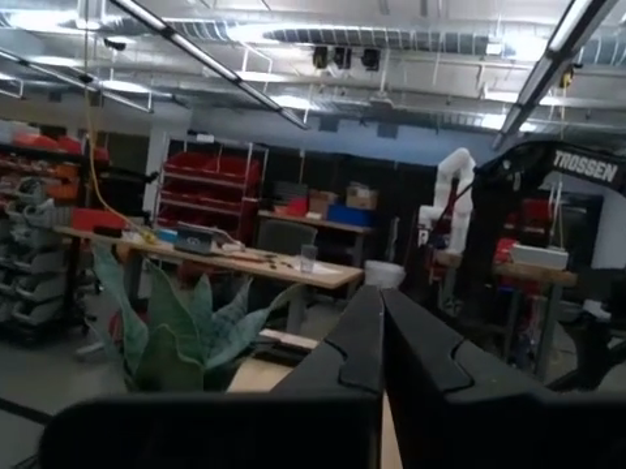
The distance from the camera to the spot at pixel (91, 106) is 570.9cm.
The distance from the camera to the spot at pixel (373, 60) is 431.4cm.
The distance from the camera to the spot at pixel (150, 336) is 28.4cm.
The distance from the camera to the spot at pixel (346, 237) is 531.0cm.
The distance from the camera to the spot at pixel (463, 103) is 449.8cm.
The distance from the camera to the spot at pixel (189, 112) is 584.6cm.
